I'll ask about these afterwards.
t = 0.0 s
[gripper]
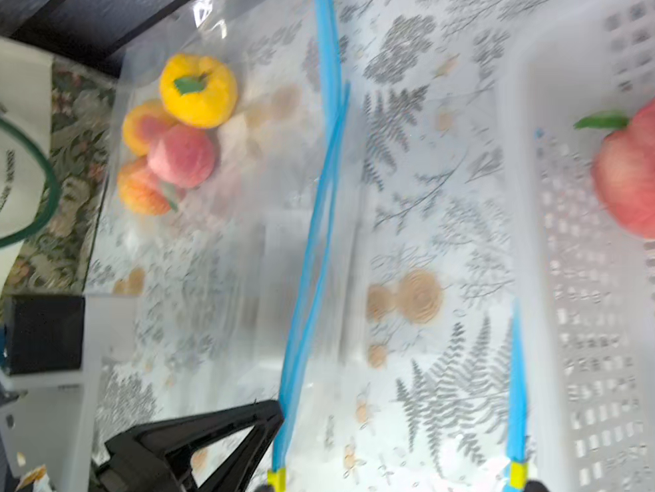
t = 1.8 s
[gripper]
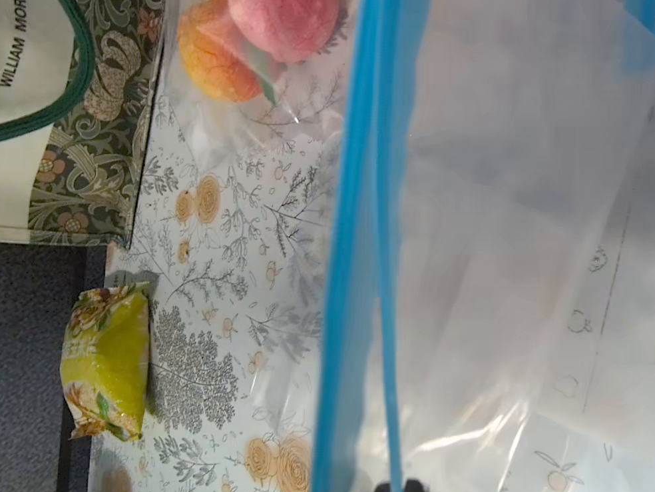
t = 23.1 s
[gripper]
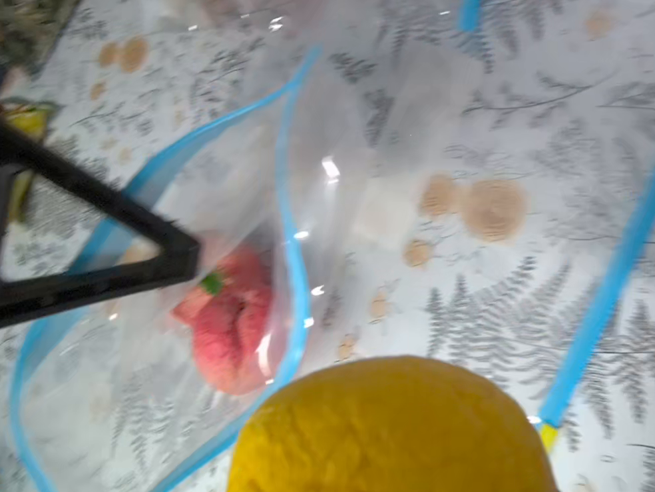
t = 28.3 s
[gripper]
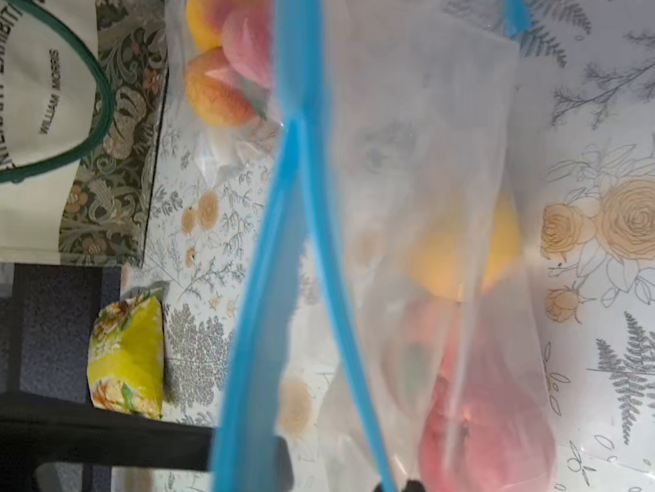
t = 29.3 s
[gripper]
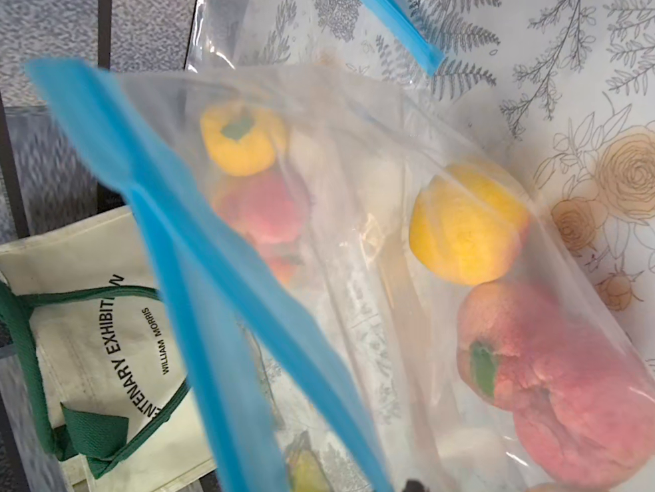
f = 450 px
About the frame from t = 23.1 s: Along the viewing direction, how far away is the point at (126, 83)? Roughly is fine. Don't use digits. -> Four hundred ninety-nine millimetres
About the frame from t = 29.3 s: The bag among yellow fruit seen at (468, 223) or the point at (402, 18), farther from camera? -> The point at (402, 18)
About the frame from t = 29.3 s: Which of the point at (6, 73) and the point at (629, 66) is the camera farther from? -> The point at (6, 73)
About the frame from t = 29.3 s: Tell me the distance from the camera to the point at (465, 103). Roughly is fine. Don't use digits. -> Two hundred seventy-one millimetres
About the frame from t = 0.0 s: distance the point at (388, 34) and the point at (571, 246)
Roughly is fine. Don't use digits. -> Two hundred seventy-six millimetres
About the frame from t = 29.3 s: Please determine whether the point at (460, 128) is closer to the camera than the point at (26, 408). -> Yes
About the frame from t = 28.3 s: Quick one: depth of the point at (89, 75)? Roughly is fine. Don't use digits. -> Five hundred seven millimetres
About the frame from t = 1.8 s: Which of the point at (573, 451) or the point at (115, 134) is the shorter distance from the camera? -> The point at (573, 451)
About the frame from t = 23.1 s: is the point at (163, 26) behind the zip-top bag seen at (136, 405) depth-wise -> Yes
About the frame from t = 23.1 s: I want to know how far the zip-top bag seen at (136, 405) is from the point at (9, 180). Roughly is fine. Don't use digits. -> Two hundred eighty-nine millimetres
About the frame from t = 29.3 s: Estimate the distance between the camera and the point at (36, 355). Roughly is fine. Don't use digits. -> Five hundred nine millimetres
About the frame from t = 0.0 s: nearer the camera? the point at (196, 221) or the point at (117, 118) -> The point at (196, 221)
